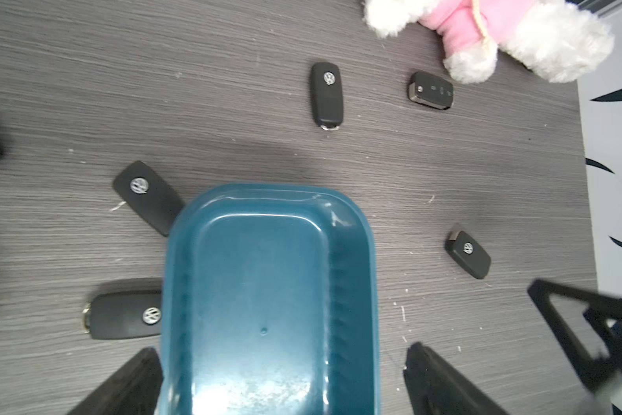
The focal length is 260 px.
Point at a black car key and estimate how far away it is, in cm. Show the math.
Position in the image: (327, 100)
Edges: (325, 62), (329, 129)
Apparent size = sqrt((329 - 325)**2 + (129 - 62)**2) = 67 px
Real size ~ 7.0 cm
Distance from the camera = focal length * real size / apparent size = 260 * 7.0 / 67 = 27.2 cm
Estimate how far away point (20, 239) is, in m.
0.21
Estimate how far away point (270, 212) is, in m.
0.26
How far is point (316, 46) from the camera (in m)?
0.31
